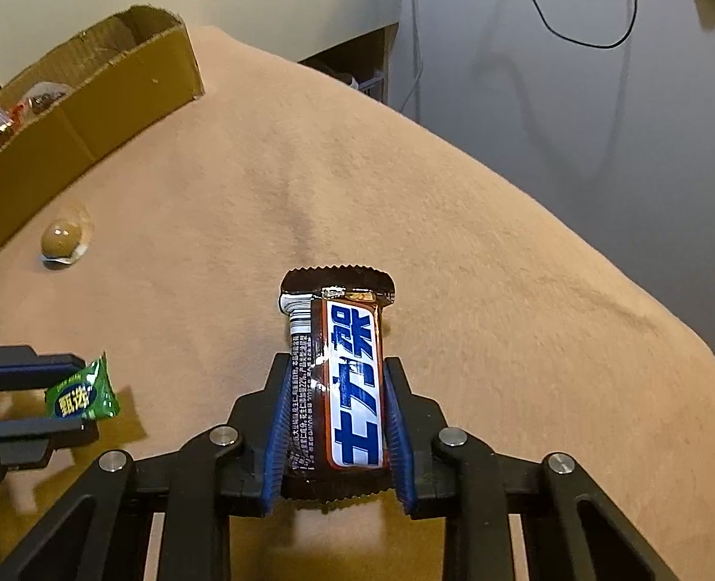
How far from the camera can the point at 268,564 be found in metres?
0.107

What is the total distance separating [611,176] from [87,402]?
66.7cm

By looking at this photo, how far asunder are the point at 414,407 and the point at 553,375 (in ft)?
0.266

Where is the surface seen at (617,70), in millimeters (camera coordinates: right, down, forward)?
(369, -295, 345)

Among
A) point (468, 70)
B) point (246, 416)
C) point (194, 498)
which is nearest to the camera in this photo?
point (194, 498)

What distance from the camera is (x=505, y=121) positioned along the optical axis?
1.862ft

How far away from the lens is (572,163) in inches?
20.35

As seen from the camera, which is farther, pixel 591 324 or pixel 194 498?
pixel 591 324

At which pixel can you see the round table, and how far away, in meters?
(510, 267), 0.162 meters

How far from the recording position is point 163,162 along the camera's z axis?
0.198 m

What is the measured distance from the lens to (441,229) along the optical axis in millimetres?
171

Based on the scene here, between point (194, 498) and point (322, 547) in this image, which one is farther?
point (322, 547)

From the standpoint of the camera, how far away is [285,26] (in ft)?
1.374

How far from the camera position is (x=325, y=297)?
120 mm

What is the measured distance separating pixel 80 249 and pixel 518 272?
0.236m

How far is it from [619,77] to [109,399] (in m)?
0.617

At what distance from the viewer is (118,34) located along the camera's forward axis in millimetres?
246

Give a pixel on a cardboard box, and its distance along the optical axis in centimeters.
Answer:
(56, 130), 15.7 centimeters

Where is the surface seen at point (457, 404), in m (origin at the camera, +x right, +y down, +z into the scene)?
(0.039, 0.044, 0.135)
